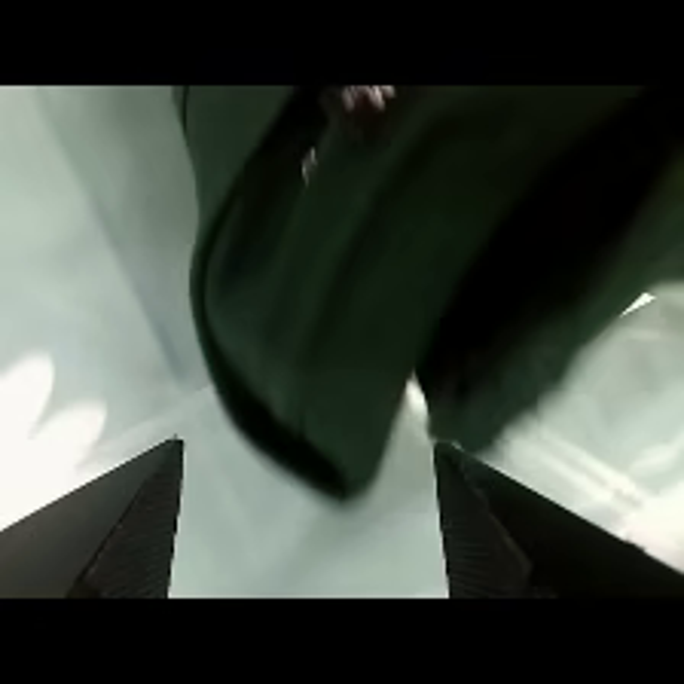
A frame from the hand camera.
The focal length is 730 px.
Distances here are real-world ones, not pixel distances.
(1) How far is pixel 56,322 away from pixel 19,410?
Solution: 2.6 cm
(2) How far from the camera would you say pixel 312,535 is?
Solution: 24.7 cm
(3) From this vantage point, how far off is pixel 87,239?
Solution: 19.4 cm
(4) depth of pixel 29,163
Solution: 18.3 cm
